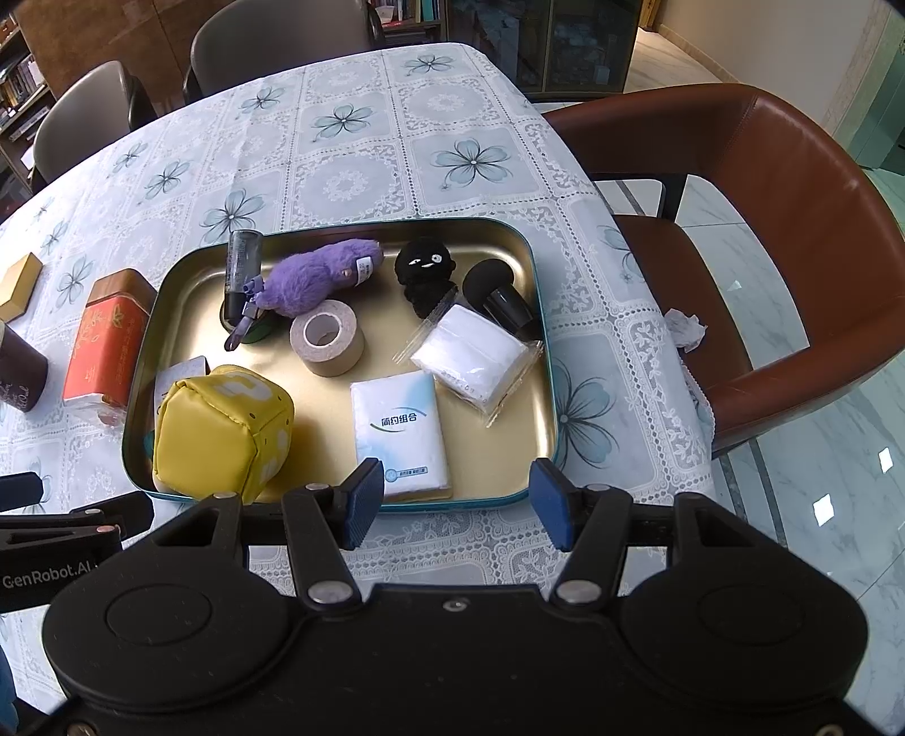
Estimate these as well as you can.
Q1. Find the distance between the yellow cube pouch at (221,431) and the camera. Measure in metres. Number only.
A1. 0.189

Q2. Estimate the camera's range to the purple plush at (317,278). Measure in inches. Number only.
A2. 11.1

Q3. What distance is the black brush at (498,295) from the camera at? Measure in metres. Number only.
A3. 0.286

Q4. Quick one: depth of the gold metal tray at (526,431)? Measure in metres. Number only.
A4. 0.272

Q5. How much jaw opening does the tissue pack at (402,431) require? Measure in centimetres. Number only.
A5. 5.3

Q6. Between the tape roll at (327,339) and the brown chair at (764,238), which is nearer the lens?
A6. tape roll

